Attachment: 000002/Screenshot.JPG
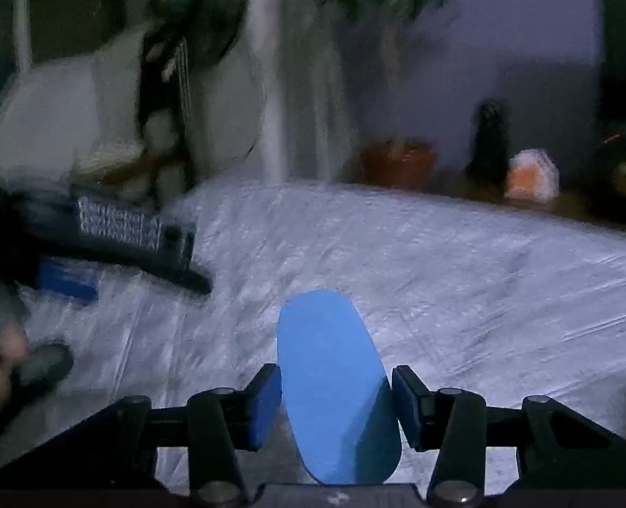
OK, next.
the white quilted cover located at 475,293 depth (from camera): 14.3 inches
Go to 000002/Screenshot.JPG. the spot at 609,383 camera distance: 9.0 inches
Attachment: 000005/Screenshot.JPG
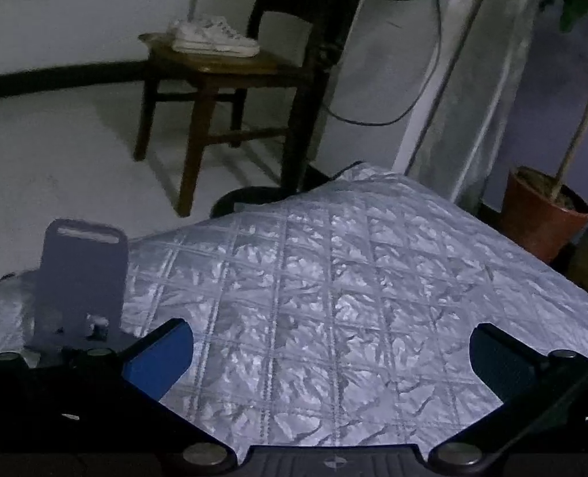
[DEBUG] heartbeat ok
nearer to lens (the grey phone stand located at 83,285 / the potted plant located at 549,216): the grey phone stand
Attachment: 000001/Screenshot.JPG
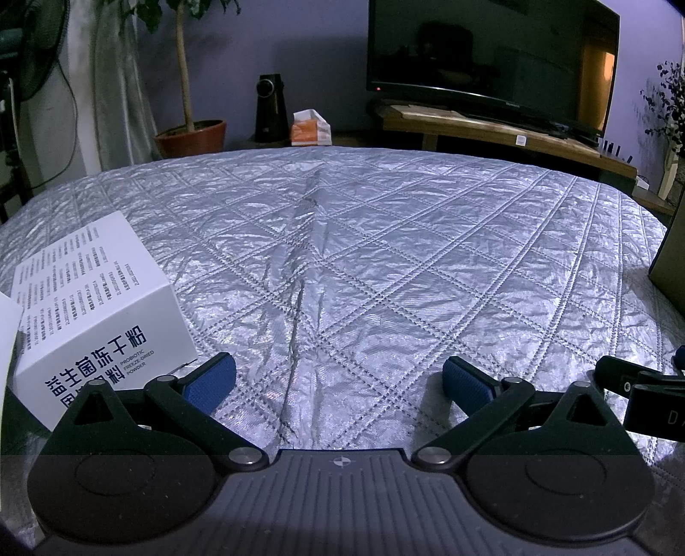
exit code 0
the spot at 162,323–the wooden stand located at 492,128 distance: 41.0 inches
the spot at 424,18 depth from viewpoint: 29.8 inches
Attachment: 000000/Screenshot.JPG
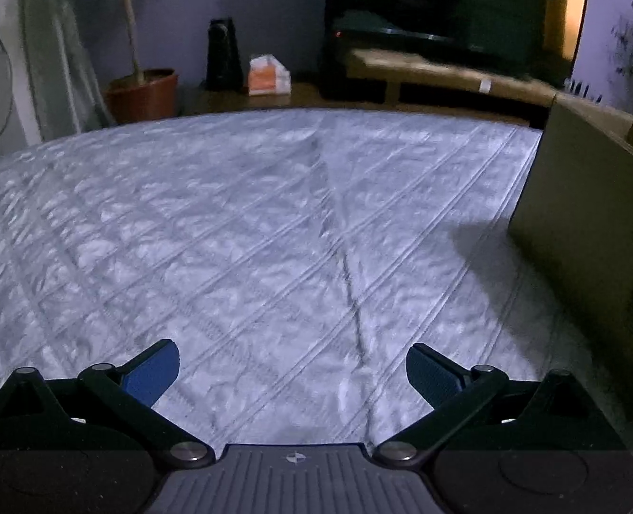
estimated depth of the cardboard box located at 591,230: 9.0 inches
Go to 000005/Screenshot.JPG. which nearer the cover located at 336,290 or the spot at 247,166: the cover located at 336,290
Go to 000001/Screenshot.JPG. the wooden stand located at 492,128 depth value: 33.1 inches
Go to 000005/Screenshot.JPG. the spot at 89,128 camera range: 62.5 inches
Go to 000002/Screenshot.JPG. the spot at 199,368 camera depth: 12.0 inches
